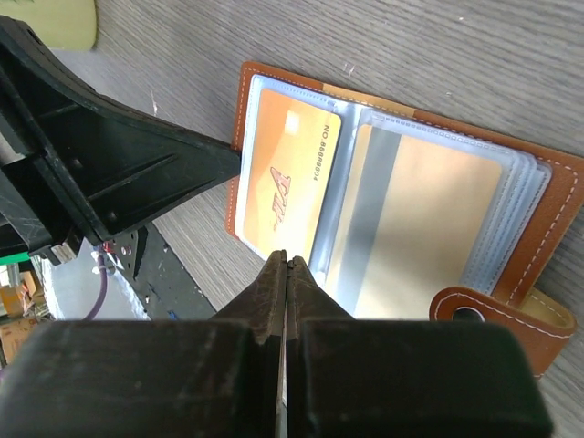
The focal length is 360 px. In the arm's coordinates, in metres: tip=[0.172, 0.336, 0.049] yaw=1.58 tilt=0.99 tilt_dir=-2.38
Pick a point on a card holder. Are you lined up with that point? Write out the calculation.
Card holder: pixel (542, 324)
Where the gripper would land if lowered vertically: (323, 250)
Error right in the image ≈ 0.088 m
Error up in the image ≈ -0.001 m
Image right, in the arm's axes = (cos(yaw), sin(yaw)) = (cos(1.58), sin(1.58)) = (-0.009, 1.000)
Image up, in the arm's axes = (-sin(yaw), cos(yaw)) = (-1.000, -0.009)
Move = error right * image right + error up * image up = 0.088 * (-0.009, 1.000) + (-0.001) * (-1.000, -0.009) = (0.000, 0.088) m
Target = tip + move = (0.172, 0.336) + (0.000, 0.088) = (0.172, 0.424) m
Distance to move = sqrt(0.000^2 + 0.088^2) = 0.088 m
Lined up (within 0.02 m)? 0.088 >= 0.02, so no
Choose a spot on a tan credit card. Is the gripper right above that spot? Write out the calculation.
Tan credit card: pixel (297, 132)
Where the gripper would land if lowered vertically: (323, 250)
Error right in the image ≈ -0.016 m
Error up in the image ≈ 0.052 m
Image right, in the arm's axes = (cos(yaw), sin(yaw)) = (cos(1.58), sin(1.58)) = (-0.009, 1.000)
Image up, in the arm's axes = (-sin(yaw), cos(yaw)) = (-1.000, -0.009)
Move = error right * image right + error up * image up = -0.016 * (-0.009, 1.000) + 0.052 * (-1.000, -0.009) = (-0.052, -0.016) m
Target = tip + move = (0.172, 0.336) + (-0.052, -0.016) = (0.120, 0.320) m
Distance to move = sqrt((-0.052)^2 + (-0.016)^2) = 0.054 m
Lined up (within 0.02 m)? 0.054 >= 0.02, so no
